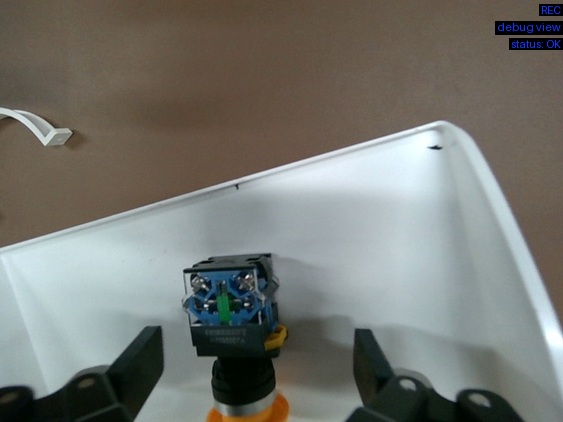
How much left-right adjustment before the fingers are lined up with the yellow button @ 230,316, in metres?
0.014 metres left.
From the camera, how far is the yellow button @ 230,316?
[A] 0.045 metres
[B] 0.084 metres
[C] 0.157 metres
C
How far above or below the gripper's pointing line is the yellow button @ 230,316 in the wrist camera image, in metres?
0.012 metres up.
